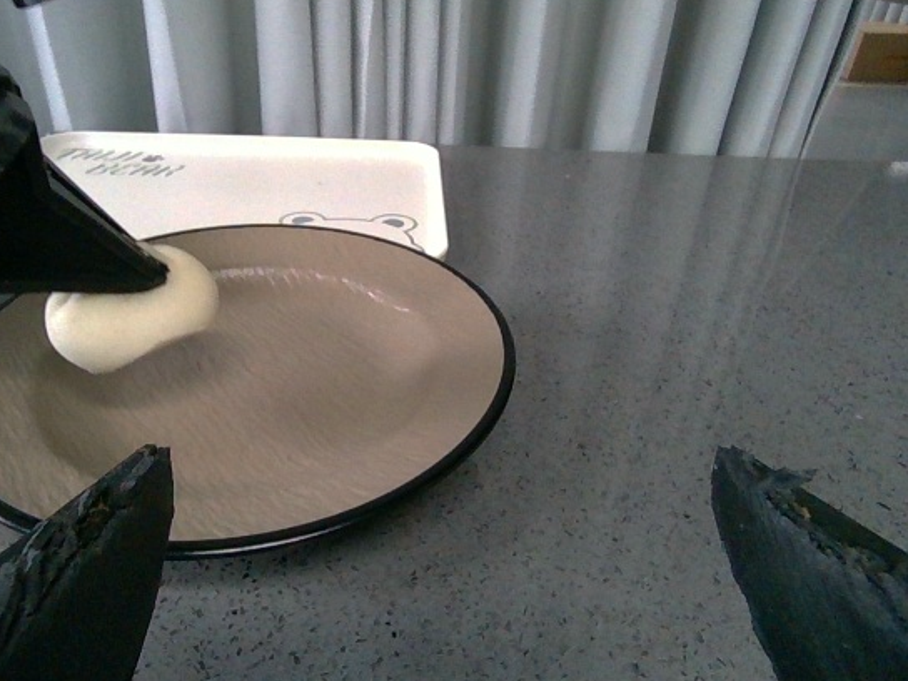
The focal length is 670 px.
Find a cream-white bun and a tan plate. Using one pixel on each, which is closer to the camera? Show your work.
Cream-white bun: at (100, 332), depth ≈ 24.7 cm
Tan plate: at (349, 371), depth ≈ 30.2 cm
Depths: 24.7 < 30.2
Answer: cream-white bun
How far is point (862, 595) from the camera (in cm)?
7.2
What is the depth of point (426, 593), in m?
0.225
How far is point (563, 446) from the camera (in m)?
0.290
